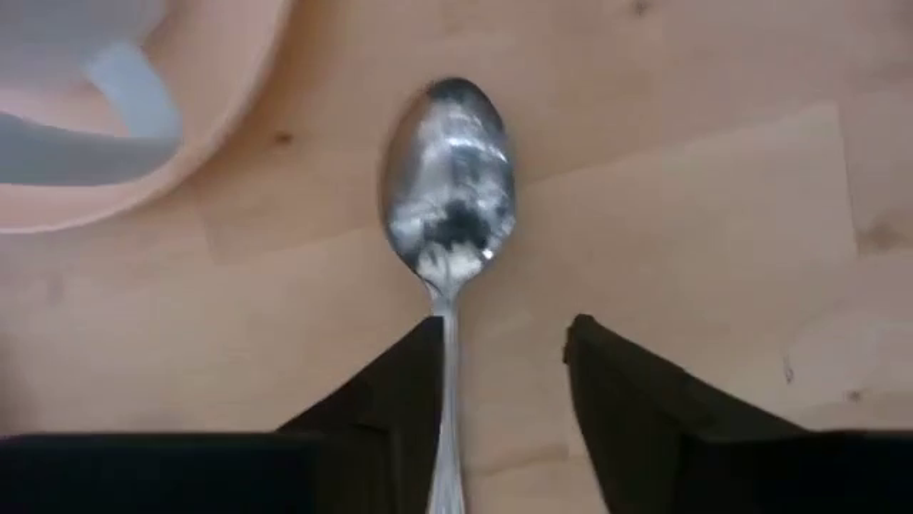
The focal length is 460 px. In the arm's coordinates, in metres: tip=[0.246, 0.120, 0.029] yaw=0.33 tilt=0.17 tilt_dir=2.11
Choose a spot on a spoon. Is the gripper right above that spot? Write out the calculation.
Spoon: at (445, 180)
Where the gripper would land: (496, 300)
Error right in the picture ≈ -0.015 m
Error up in the picture ≈ 0.038 m
Picture right, in the arm's axes = (cos(yaw), sin(yaw)) = (cos(0.33), sin(0.33)) = (0.946, 0.324)
Picture up, in the arm's axes = (-sin(yaw), cos(yaw)) = (-0.324, 0.946)
Move = error right × picture right + error up × picture up = -0.015 × (0.946, 0.324) + 0.038 × (-0.324, 0.946) = (-0.027, 0.031) m
Goal = tip + move = (0.246, 0.120) + (-0.027, 0.031) = (0.219, 0.151) m
Distance to move = √((-0.027)² + 0.031²) = 0.041 m
Lined up (within 0.02 m)? 0.041 ≥ 0.02, so no
